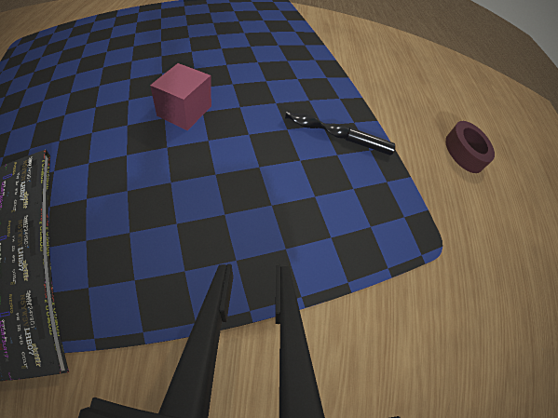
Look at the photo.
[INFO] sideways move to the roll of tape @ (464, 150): right by 7.0 in
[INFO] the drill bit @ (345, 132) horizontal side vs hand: right
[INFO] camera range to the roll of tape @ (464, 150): 8.9 in
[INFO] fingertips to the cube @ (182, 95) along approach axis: 3.9 in
